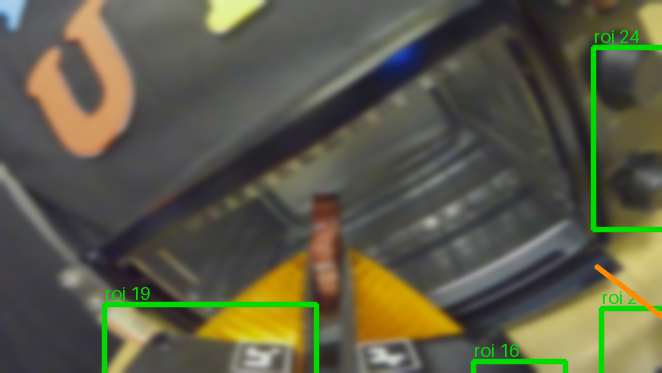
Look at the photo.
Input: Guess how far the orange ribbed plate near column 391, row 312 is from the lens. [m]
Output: About 0.101 m.
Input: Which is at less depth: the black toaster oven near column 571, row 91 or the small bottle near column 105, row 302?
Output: The black toaster oven is nearer the lens.
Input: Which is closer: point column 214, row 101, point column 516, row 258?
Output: Point column 516, row 258 is closer.
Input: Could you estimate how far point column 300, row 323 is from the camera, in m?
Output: Somewhere near 0.096 m.
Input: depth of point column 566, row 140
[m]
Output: 0.122 m from the camera.
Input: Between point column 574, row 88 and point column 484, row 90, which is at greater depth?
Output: Point column 484, row 90 is farther.
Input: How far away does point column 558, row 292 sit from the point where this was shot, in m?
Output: About 0.144 m.
